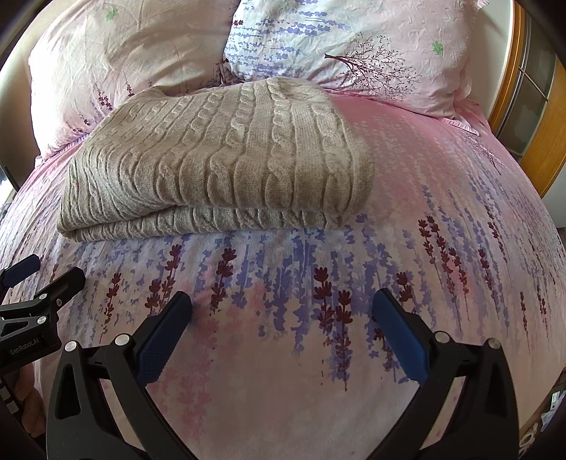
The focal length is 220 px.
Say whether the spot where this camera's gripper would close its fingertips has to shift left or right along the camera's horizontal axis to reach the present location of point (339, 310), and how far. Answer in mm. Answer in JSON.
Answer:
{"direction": "right", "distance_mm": 30}

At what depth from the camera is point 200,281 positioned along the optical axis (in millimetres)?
120

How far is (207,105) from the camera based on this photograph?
148mm

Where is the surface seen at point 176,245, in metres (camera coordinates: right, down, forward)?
(-0.069, 0.009, 0.133)

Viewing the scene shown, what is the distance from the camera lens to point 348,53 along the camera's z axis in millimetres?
209

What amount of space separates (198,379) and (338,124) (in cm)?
16.0

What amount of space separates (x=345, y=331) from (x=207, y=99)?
20.3 cm

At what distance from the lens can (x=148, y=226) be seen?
12.5 cm

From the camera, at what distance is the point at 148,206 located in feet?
0.36

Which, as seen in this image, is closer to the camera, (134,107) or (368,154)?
(368,154)

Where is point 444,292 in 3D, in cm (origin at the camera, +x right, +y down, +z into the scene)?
(10.7, 4.0, 11.0)

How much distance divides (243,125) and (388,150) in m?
0.15

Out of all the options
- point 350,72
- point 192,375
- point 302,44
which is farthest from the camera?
point 350,72

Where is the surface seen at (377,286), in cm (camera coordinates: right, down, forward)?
(5.6, 3.2, 11.6)

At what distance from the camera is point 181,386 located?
0.09 m

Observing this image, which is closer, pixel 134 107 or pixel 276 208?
pixel 276 208

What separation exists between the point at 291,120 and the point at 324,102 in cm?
3.8

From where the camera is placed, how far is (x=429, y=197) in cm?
15.7

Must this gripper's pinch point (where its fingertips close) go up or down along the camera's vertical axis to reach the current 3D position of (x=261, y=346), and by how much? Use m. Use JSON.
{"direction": "down", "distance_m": 0.022}

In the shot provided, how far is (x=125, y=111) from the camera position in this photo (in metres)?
0.15

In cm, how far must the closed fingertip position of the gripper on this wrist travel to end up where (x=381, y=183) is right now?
11.7

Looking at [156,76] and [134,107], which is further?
[156,76]

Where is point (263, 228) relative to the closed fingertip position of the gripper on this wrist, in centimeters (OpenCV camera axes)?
(-1.2, -3.8, 0.6)

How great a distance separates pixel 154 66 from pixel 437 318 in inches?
16.79

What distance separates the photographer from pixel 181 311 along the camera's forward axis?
3.76 inches

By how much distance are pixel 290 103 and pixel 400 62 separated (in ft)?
0.68

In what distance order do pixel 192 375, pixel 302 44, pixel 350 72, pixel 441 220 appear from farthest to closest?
pixel 350 72 → pixel 302 44 → pixel 441 220 → pixel 192 375
